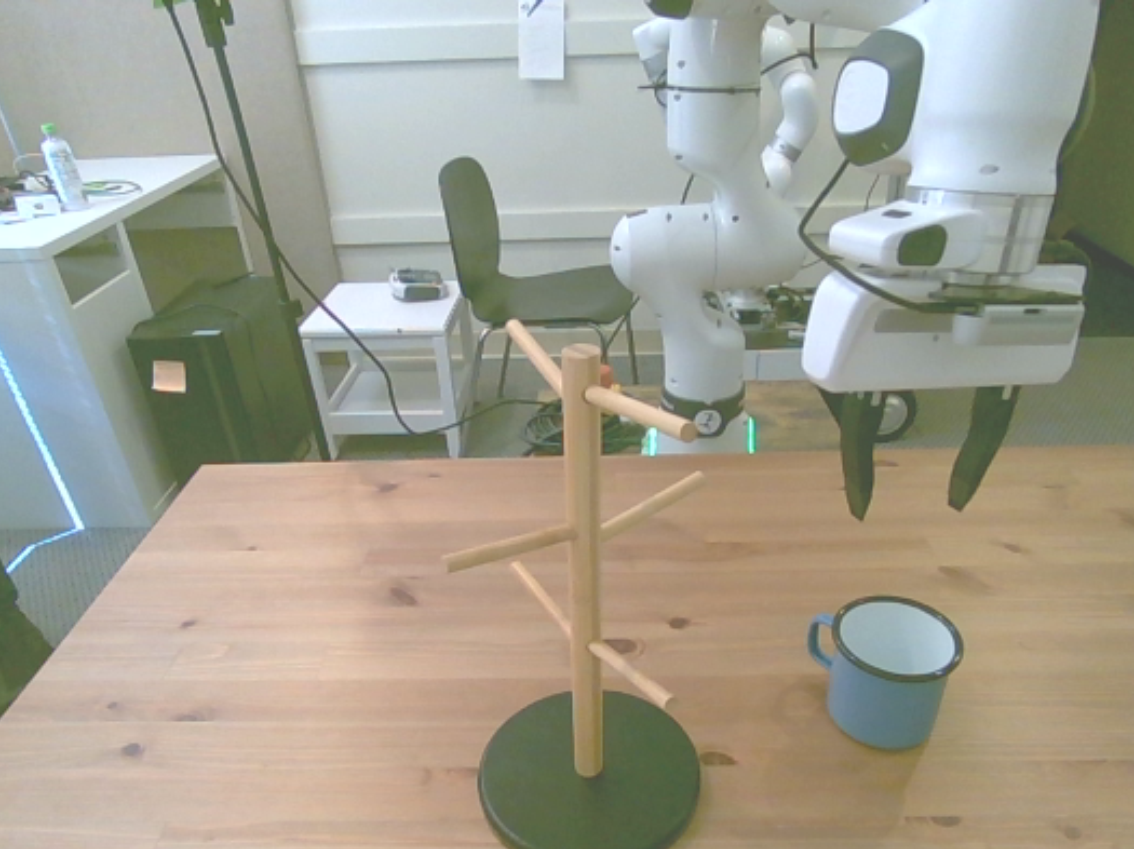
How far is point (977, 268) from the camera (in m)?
0.519
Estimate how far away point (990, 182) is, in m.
0.499
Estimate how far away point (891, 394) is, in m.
0.572
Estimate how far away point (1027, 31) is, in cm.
46.7
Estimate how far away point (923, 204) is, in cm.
52.6
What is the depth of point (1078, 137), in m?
0.587
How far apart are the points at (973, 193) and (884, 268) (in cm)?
6.5
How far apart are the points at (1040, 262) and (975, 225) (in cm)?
9.8
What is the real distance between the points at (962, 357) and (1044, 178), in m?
0.116
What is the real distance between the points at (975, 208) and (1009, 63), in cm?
7.6
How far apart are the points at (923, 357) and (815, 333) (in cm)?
7.5
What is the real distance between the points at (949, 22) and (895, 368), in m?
0.201
